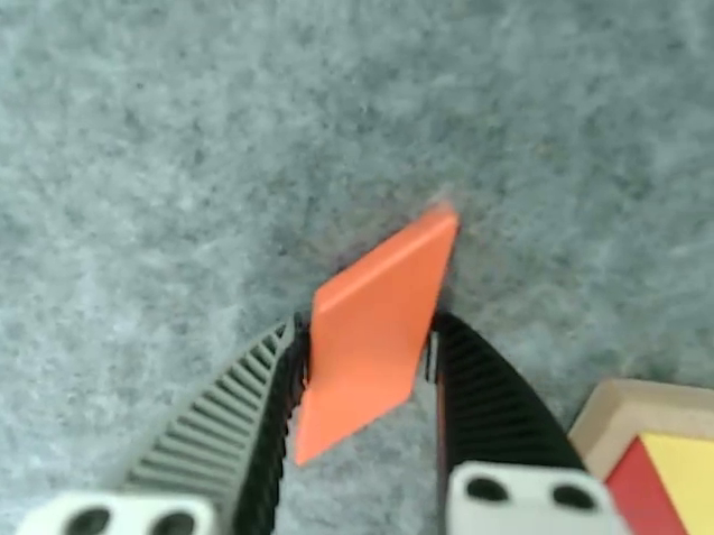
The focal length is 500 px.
Input: What's the 3D distance the spot at pixel (237, 321) to the spot at pixel (31, 215), in centimetres? Use a full sentence.
Output: The distance of the spot at pixel (237, 321) from the spot at pixel (31, 215) is about 4.7 centimetres.
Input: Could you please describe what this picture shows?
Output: A gripper's two dark, ridged fingers are positioned around an orange parallelogram-shaped piece above a mottled grey surface, with part of a wooden-edged item with red and yellow sections at the lower right.
Input: Looking at this photo, what's the depth of the orange parallelogram at (379, 294), in centimetres? Use a full sentence.
Output: The distance between the camera and the orange parallelogram at (379, 294) comes out to 10.6 centimetres.
Input: If I'm looking through this camera, how far away is the spot at pixel (31, 215), in centimetres? Use a full sentence.
Output: The distance between the camera and the spot at pixel (31, 215) comes out to 10.3 centimetres.
Input: Give an estimate of the distance between the orange parallelogram at (379, 294) and the spot at pixel (74, 427). Use centimetres. Use a full sentence.
Output: The distance from the orange parallelogram at (379, 294) to the spot at pixel (74, 427) is 8.7 centimetres.
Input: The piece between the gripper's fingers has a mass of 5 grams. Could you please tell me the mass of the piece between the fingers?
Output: The piece has a mass of 5 grams.
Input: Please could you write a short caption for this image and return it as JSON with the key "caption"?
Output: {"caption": "A robotic gripper at work with a colourful shape piece"}
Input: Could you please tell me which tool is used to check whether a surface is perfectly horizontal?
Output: A spirit level
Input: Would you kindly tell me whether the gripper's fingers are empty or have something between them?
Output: Something is between them
